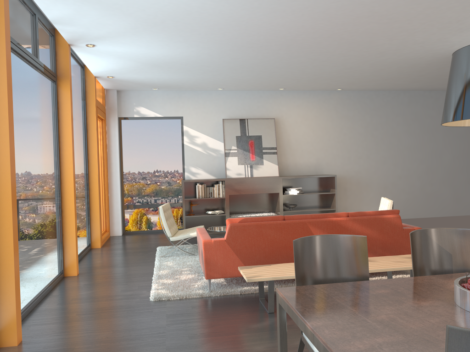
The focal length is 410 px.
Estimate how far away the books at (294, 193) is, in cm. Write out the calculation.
Opposite edges: (284, 193), (303, 193)
Actual size ≈ 42.2 cm
Size in pixels = 303 - 284 = 19 px
Depth = focal length * actual size / size in pixels = 410 * 42.2 / 19 = 910.6 cm
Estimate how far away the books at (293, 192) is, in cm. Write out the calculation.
Opposite edges: (285, 191), (302, 191)
Actual size ≈ 39.0 cm
Size in pixels = 302 - 285 = 17 px
Depth = focal length * actual size / size in pixels = 410 * 39.0 / 17 = 940.6 cm
